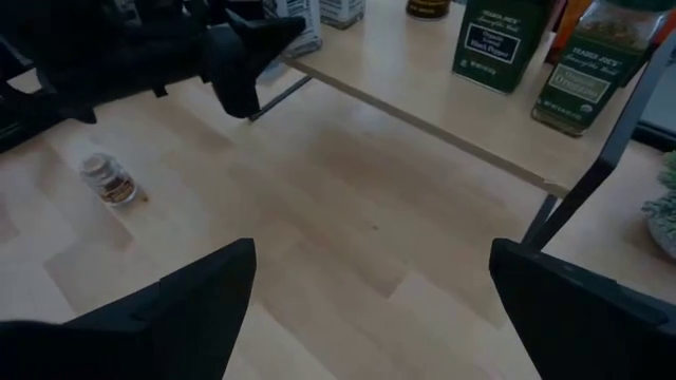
From the current fingertip position, the jar at pixel (620, 22) is reached by moving 16 centimetres to the right, 8 centimetres up and 13 centimetres forward.
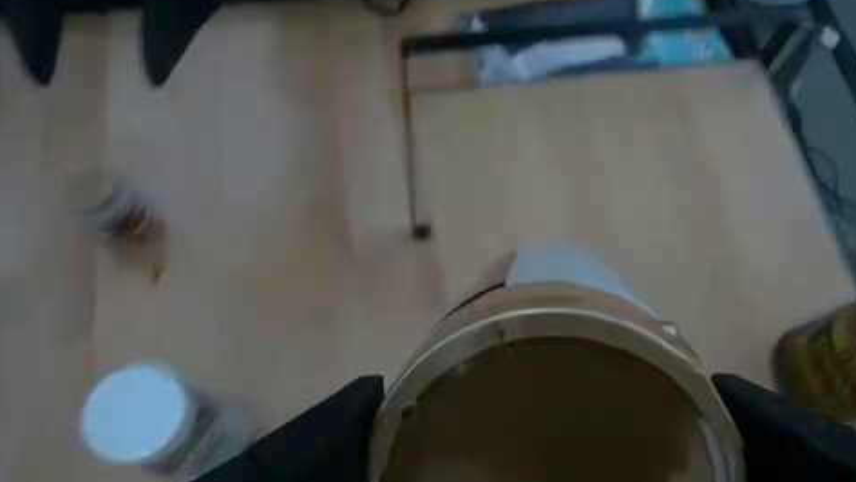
From the current fingertip position, the white-lidded jar at pixel (156, 426) is reached by moving 16 centimetres to the left, 9 centimetres down and 13 centimetres forward.
